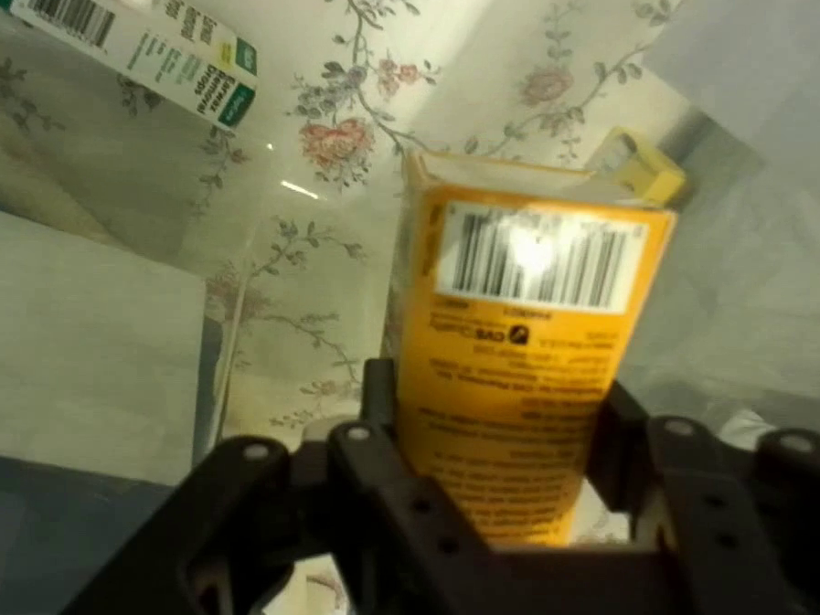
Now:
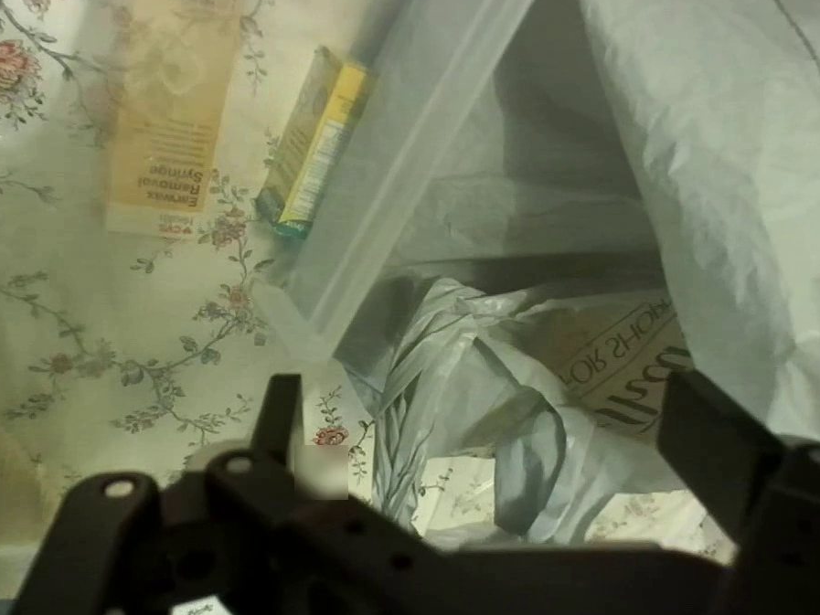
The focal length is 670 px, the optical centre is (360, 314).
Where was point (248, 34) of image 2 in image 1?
[571, 121]
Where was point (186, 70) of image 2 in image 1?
[502, 151]
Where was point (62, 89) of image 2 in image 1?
[388, 160]
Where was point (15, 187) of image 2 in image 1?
[329, 242]
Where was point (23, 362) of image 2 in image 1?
[296, 383]
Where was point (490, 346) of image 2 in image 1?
hidden
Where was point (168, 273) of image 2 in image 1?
hidden
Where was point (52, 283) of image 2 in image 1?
[340, 323]
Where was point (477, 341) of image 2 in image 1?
hidden
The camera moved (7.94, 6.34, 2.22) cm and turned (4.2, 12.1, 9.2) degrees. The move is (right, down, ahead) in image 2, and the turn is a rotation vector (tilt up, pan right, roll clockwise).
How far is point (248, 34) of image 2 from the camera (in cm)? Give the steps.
Match in image 1: (571, 121)
Lens distortion: small
Corrected for the turn = (571, 121) rotated by (-4.2, -12.1, -9.2) degrees = (394, 161)
Parallax in x = 394 - 248 = 146 px
Pixels from centre = 394 - 360 = 34 px
Depth = (focal length * move right - pixels from centre * move ahead) / parallax = (670 * 7.94 - 34 * 2.22) / 146 = (5319.8 - 75.48) / 146 = 5244.32 / 146 = 35.9 cm
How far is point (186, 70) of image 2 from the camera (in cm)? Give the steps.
Match in image 1: (502, 151)
Lens distortion: small
Corrected for the turn = (502, 151) rotated by (-4.2, -12.1, -9.2) degrees = (335, 196)
Parallax in x = 335 - 186 = 149 px
Pixels from centre = 335 - 360 = -25 px
Depth = (focal length * move right - pixels from centre * move ahead) / parallax = (670 * 7.94 - (-25) * 2.22) / 149 = (5319.8 - (-55.5)) / 149 = 5375.3 / 149 = 36.1 cm
